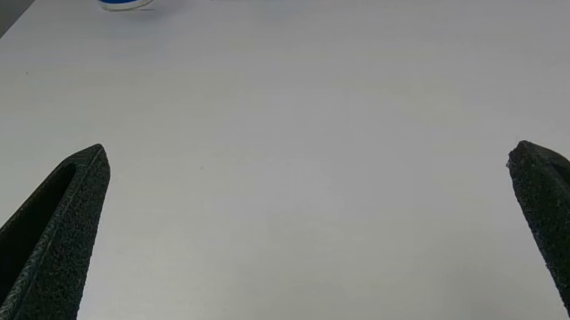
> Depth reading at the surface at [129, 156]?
about 337 millimetres
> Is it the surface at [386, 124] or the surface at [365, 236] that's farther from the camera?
the surface at [386, 124]
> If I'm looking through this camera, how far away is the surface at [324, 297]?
about 247 millimetres
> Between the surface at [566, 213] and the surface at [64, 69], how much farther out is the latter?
about 330 millimetres
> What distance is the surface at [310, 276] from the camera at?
about 258 millimetres
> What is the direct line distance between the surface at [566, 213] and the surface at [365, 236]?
about 179 millimetres
